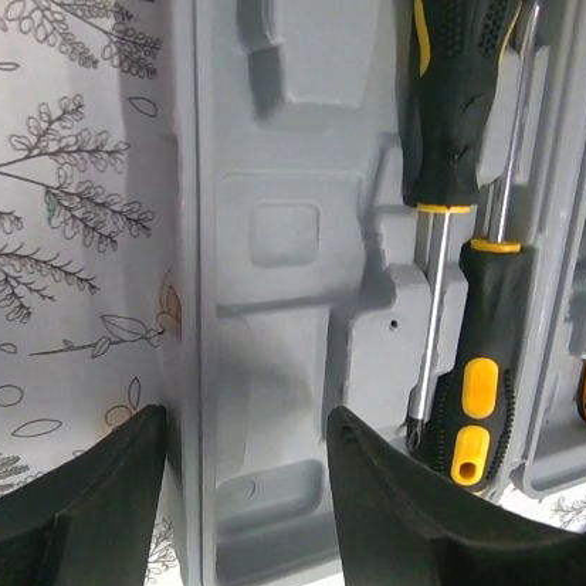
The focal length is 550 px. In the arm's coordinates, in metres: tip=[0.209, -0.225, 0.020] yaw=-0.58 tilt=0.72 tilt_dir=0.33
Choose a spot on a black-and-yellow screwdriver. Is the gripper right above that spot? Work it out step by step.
Black-and-yellow screwdriver: pixel (463, 34)
Where the gripper would land: (243, 416)
Gap right in the image ~ 0.054 m
Gap up in the image ~ 0.095 m
Image right, in the arm's axes = (cos(yaw), sin(yaw)) = (cos(-0.58), sin(-0.58)) = (0.836, -0.548)
Image up, in the arm's axes = (-sin(yaw), cos(yaw)) = (0.548, 0.836)
Move = gap right * image right + gap up * image up = 0.054 * (0.836, -0.548) + 0.095 * (0.548, 0.836) = (0.097, 0.050) m
Target = tip + move = (0.209, -0.225) + (0.097, 0.050) = (0.306, -0.175) m
Length of the move = sqrt(0.097**2 + 0.050**2) = 0.109 m
Lined up (within 0.02 m)? 0.109 >= 0.02, so no
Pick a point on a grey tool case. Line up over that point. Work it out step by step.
Grey tool case: pixel (302, 249)
Where the gripper would land: (243, 416)
Gap right in the image ~ 0.020 m
Gap up in the image ~ 0.043 m
Image right, in the arm's axes = (cos(yaw), sin(yaw)) = (cos(-0.58), sin(-0.58)) = (0.836, -0.548)
Image up, in the arm's axes = (-sin(yaw), cos(yaw)) = (0.548, 0.836)
Move = gap right * image right + gap up * image up = 0.020 * (0.836, -0.548) + 0.043 * (0.548, 0.836) = (0.040, 0.025) m
Target = tip + move = (0.209, -0.225) + (0.040, 0.025) = (0.249, -0.200) m
Length of the move = sqrt(0.040**2 + 0.025**2) = 0.047 m
Lined up to begin with (within 0.02 m)? 0.047 >= 0.02, so no
